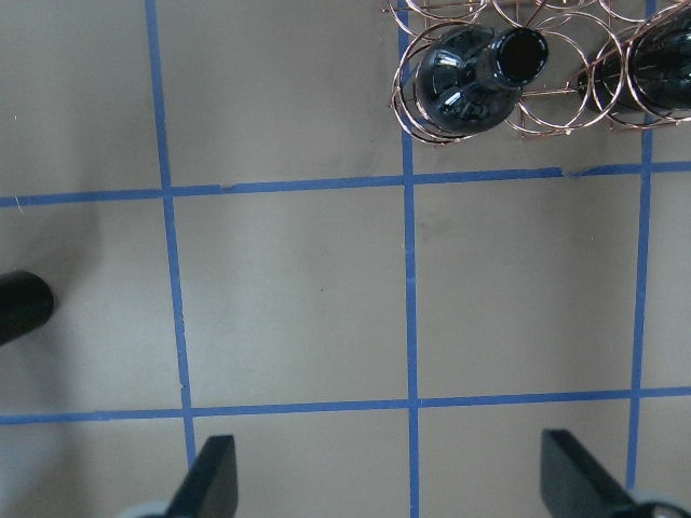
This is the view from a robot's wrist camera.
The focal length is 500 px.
Input: Estimate the sideways and vertical offset of the bottle @ (x=473, y=75) from the gripper's line of sight. Give it in m. Digits only. Positive means right and up.
Output: 0.060, 0.153
Input: How far forward until the jaws are level with the bottle @ (x=473, y=75) in m? Digits only.
Output: 0.143
